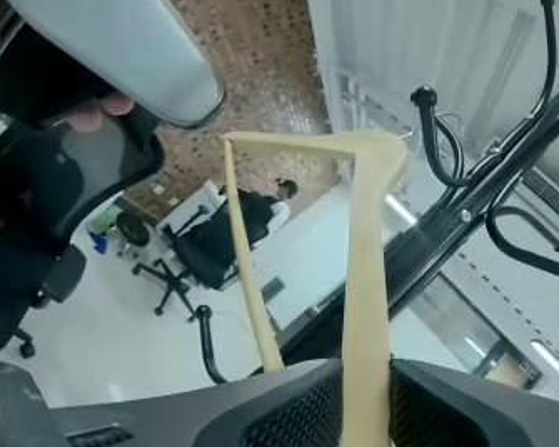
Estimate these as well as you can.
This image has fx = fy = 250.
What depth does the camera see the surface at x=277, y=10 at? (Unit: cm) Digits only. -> 306.9
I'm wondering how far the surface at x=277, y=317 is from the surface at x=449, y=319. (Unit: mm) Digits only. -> 4760
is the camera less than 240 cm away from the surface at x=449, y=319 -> no
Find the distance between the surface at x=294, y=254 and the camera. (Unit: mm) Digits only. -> 7458
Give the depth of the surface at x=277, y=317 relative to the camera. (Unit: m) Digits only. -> 6.987
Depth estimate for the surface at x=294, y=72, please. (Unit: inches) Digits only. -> 159.7
